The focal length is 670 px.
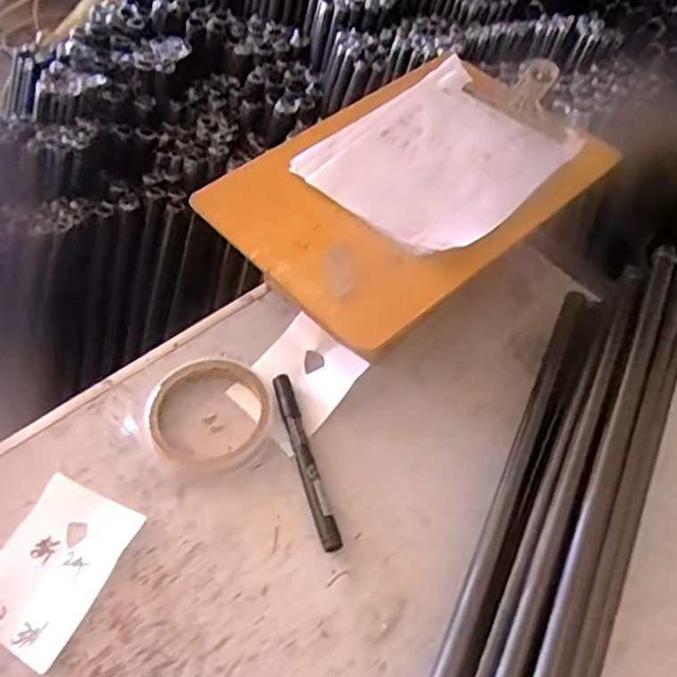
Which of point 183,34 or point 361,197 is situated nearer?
point 361,197

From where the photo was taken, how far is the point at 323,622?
428 millimetres

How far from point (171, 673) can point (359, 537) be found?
0.475ft

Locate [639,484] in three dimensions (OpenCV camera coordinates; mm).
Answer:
(190, 92, 422)

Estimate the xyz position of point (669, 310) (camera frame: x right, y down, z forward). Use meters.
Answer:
(0.239, -0.020, 0.481)

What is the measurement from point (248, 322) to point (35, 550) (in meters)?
0.234

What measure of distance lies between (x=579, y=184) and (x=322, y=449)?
27.5 cm

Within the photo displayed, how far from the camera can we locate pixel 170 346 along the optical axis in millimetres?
551

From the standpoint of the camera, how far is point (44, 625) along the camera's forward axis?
422mm

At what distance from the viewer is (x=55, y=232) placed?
71.5 centimetres

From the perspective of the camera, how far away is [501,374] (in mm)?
544

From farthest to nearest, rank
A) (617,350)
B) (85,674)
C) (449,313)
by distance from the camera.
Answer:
(449,313)
(617,350)
(85,674)

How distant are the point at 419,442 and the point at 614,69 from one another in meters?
0.484

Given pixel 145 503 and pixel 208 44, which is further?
pixel 208 44

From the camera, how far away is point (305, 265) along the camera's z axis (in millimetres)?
460

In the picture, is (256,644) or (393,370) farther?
(393,370)

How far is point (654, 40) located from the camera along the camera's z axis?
0.763 metres

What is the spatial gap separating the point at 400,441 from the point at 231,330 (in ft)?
0.562

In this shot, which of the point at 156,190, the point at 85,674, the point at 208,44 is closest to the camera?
the point at 85,674

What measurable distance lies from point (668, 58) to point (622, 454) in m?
0.557

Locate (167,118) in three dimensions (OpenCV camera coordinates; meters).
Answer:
(-0.216, -0.278, 0.841)

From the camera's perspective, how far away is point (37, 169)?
29.99 inches

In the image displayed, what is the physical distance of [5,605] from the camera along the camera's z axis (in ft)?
1.406
